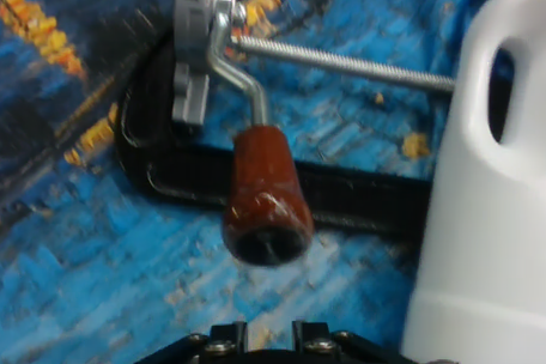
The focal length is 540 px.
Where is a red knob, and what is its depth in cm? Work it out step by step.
Pixel: (267, 217)
Opposite edges: (230, 195), (302, 195)
Size in the image = 302 - 230 = 72 px
Real size ≈ 3.1 cm
Distance from the camera = focal length × real size / size in the image = 540 × 3.1 / 72 = 23.2 cm
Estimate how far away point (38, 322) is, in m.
0.362
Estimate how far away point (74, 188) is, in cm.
39.0
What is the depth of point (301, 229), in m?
0.225
